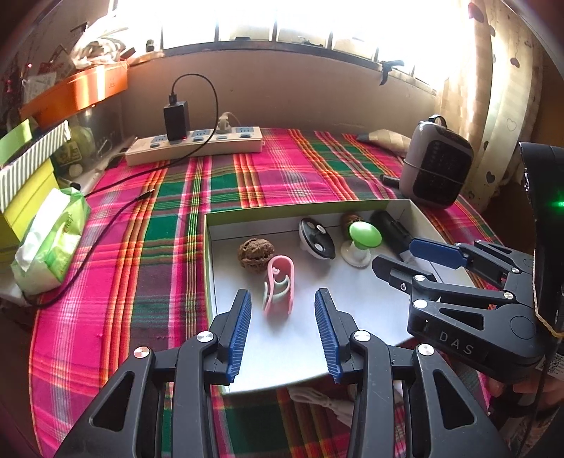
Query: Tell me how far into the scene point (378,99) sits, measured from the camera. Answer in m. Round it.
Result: Approximately 0.48m.
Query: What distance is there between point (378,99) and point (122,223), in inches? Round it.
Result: Approximately 26in.
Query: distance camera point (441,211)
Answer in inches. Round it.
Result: Approximately 12in.
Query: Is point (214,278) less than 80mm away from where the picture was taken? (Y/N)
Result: N.
